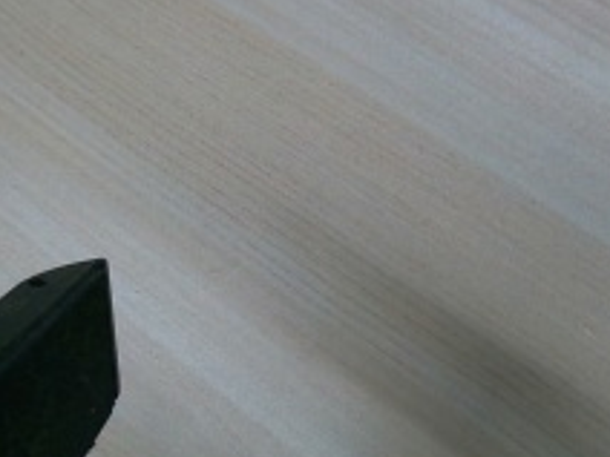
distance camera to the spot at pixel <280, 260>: 0.156 metres.
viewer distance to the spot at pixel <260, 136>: 0.162 metres.
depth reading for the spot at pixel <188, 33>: 0.170 metres.
